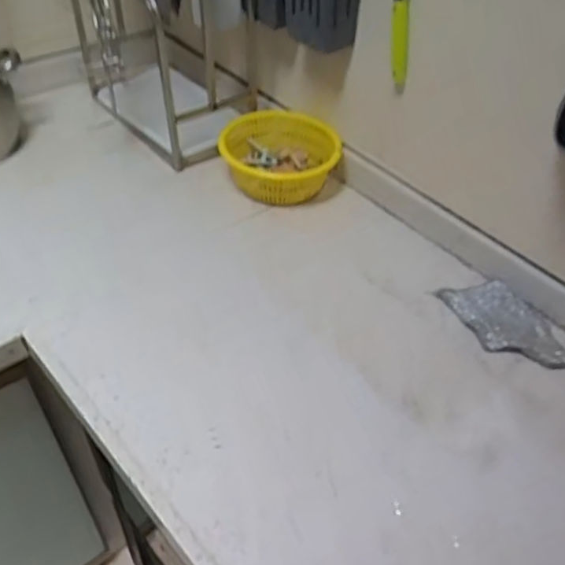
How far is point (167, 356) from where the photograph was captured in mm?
681

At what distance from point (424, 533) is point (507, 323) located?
30.8 centimetres

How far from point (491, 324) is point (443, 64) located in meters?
0.334

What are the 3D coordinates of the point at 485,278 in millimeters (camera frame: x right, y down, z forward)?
(279, -5, 799)

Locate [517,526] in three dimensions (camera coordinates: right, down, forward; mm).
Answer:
(228, 236, 553)

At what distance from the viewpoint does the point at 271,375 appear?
0.665 meters

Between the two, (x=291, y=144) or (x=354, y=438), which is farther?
(x=291, y=144)

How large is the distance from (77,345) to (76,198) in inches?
11.95

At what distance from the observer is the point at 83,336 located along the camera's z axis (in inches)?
27.82

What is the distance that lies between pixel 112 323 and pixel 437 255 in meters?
0.453

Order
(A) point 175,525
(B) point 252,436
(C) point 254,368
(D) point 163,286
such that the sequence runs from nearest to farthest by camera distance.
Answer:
(A) point 175,525, (B) point 252,436, (C) point 254,368, (D) point 163,286

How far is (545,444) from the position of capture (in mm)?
622

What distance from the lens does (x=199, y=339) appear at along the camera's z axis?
2.292ft

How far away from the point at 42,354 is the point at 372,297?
1.323 ft

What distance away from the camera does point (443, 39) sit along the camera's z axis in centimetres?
73.2

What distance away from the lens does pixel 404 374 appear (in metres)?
0.674

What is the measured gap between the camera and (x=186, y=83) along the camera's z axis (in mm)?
1115

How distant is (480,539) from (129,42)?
97.4 centimetres

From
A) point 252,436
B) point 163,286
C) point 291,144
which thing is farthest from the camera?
point 291,144

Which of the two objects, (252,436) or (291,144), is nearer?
(252,436)

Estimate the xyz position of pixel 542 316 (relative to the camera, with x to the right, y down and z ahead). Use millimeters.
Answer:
(337, 44, 749)

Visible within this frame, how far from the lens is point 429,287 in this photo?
81.2 cm

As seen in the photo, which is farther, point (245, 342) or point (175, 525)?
point (245, 342)
